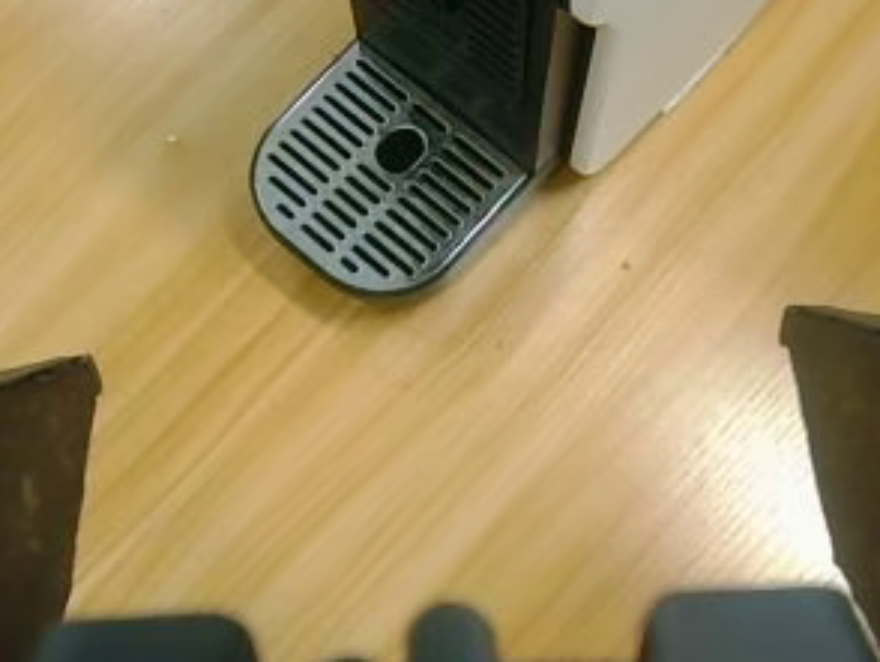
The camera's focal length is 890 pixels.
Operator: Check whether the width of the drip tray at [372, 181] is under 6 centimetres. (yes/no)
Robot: no
